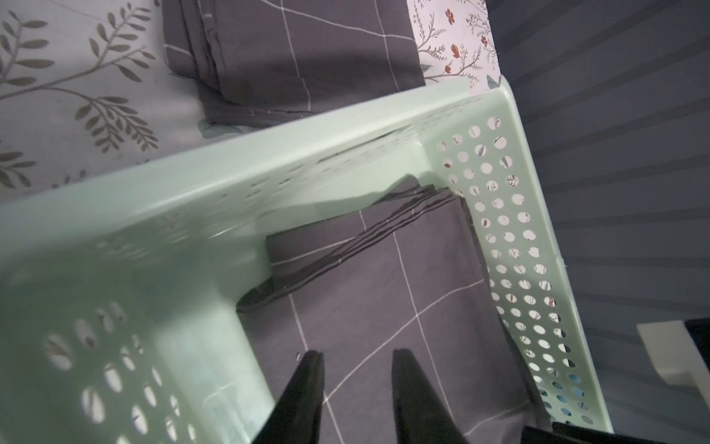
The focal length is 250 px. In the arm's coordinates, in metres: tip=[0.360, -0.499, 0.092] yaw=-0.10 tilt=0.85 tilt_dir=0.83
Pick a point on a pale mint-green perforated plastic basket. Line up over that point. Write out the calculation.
Pale mint-green perforated plastic basket: pixel (149, 386)
Going straight down, the gripper lands at: (300, 332)
Offset right in the picture ≈ -0.065 m
Offset up in the picture ≈ -0.007 m
Picture right, in the arm's axes = (cos(yaw), sin(yaw)) = (cos(-0.10), sin(-0.10)) = (0.995, -0.100)
Picture up, in the arm's axes = (-sin(yaw), cos(yaw)) = (0.100, 0.995)
Move = offset right × picture right + offset up × picture up = -0.065 × (0.995, -0.100) + (-0.007) × (0.100, 0.995) = (-0.065, 0.000) m
Goal = tip + move = (0.360, -0.499) + (-0.065, 0.000) = (0.295, -0.499) m
Distance to move = √((-0.065)² + 0.000²) = 0.065 m
Lined up before moving (within 0.02 m)? 0.065 ≥ 0.02, so no
